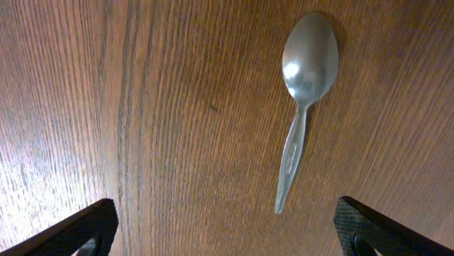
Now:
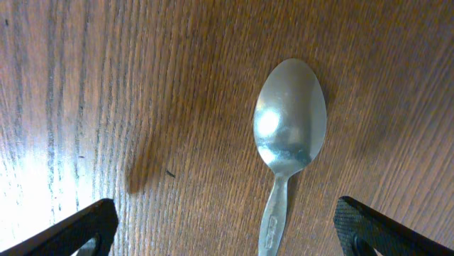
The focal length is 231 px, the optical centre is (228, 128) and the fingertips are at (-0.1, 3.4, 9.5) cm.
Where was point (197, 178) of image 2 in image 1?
[233, 113]
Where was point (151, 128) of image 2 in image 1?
[201, 68]
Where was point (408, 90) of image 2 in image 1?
[404, 40]
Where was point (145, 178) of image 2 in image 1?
[193, 111]
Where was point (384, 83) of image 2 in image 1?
[383, 35]
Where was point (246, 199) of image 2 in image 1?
[271, 132]
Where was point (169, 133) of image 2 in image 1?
[215, 73]
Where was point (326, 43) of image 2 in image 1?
[339, 0]
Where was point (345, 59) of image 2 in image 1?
[354, 14]
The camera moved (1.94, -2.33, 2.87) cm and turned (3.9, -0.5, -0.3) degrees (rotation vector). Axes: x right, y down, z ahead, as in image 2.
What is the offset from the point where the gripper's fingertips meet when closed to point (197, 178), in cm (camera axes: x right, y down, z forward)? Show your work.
Match in image 1: (233, 113)
Lens distortion: small
Corrected for the turn = (233, 113) rotated by (-3.9, 0.5, 0.3) degrees = (235, 129)
Disparity in y = 129 - 178 = -49 px
Pixels from centre = 129 - 128 = 1 px
Depth = (focal length * move down - pixels from centre * move ahead) / disparity = (231 * (-2.33) - 1 * 2.87) / (-49) = (-538.23 - 2.87) / (-49) = -541.1 / (-49) = 11.0 cm
Right of the camera = (x - centre x) * depth / focal length = (197 - 228) * 11.0 / 231 = -1.5 cm
Down from the camera = (y - centre y) * depth / focal length = (178 - 128) * 11.0 / 231 = 2.4 cm
From the fingertips = (right, down, depth) - fingertips = (-1.5, 2.4, 11.0) - (-0.1, 3.4, 9.5) = (-1.4, -1.0, 1.5) cm
Would the fingertips close on that exact spot? no
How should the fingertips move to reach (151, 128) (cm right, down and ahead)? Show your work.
Match in image 1: (201, 68)
Lens distortion: small
Corrected for the turn = (201, 68) rotated by (-3.9, 0.5, 0.3) degrees = (204, 84)
Disparity in x = 204 - 151 = 53 px
Pixels from centre = 204 - 228 = -24 px
Depth = (focal length * move right - pixels from centre * move ahead) / disparity = (231 * 1.94 - (-24) * 2.87) / 53 = (448.14 - (-68.88)) / 53 = 517.02 / 53 = 9.8 cm
Right of the camera = (x - centre x) * depth / focal length = (151 - 228) * 9.8 / 231 = -3.3 cm
Down from the camera = (y - centre y) * depth / focal length = (128 - 128) * 9.8 / 231 = 0.0 cm
From the fingertips = (right, down, depth) - fingertips = (-3.3, 0.0, 9.8) - (-0.1, 3.4, 9.5) = (-3.2, -3.4, 0.3) cm
Would the fingertips close on that exact spot? no
